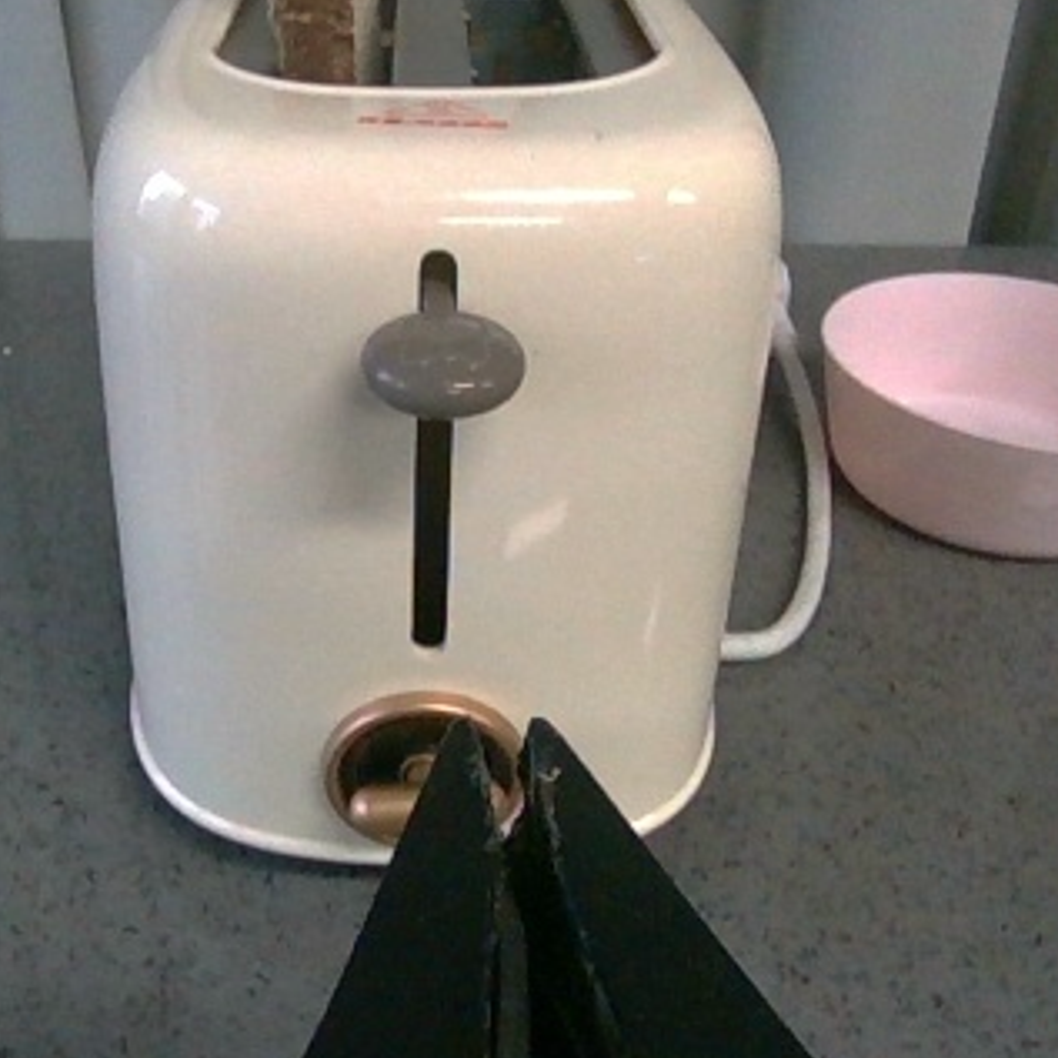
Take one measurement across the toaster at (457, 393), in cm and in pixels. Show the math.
Real size ≈ 11.6 cm
Opposite edges: (105, 393), (759, 393)
Size in the image = 759 - 105 = 654 px
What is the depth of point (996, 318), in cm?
45.2
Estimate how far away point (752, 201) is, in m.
0.22
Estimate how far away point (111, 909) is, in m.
0.28
